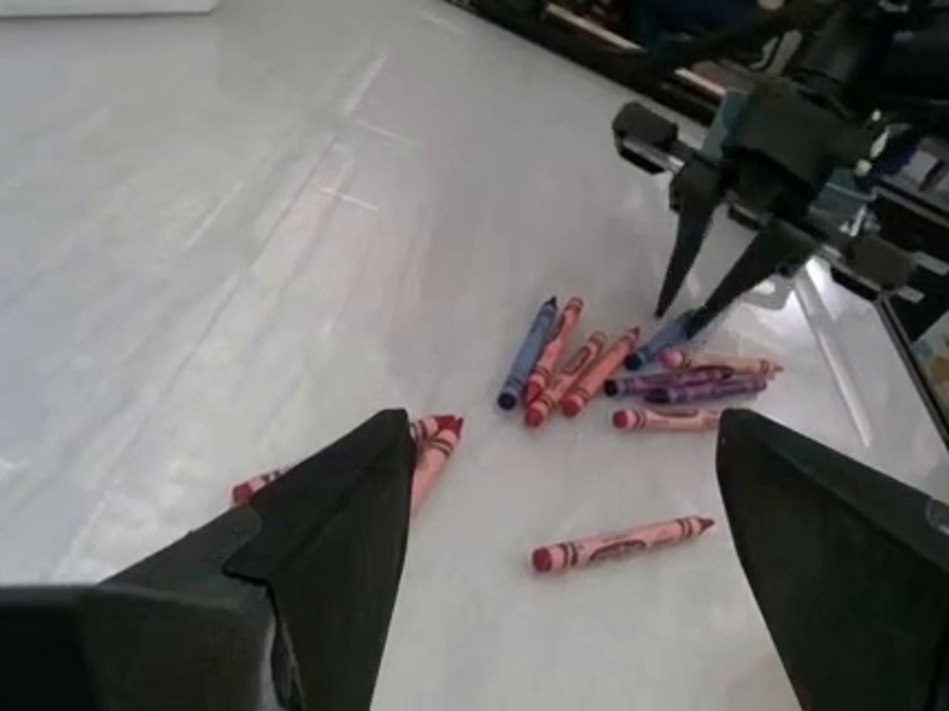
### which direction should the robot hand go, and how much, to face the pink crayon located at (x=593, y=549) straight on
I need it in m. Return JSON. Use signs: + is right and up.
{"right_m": 0.025, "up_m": -0.118}

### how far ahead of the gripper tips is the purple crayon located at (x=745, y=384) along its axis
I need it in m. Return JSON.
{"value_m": 0.277}

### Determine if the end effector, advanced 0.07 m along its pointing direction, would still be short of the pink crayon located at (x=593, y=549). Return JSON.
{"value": true}

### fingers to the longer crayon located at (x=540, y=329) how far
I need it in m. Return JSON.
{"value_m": 0.254}

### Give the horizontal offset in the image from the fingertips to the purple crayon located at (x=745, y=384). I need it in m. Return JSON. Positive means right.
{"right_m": 0.130}

